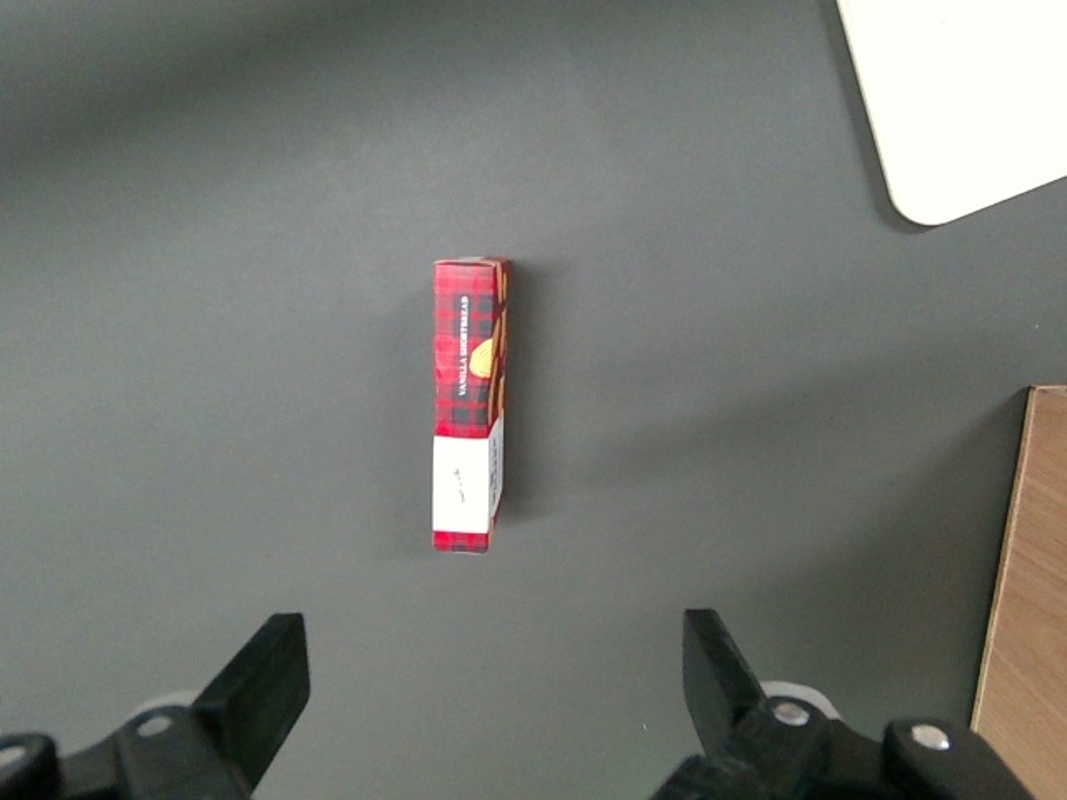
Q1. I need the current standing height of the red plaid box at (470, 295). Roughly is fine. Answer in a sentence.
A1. I'd say 10 centimetres.

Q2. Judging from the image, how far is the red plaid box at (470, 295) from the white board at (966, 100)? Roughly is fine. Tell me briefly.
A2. About 38 centimetres, straight-line.

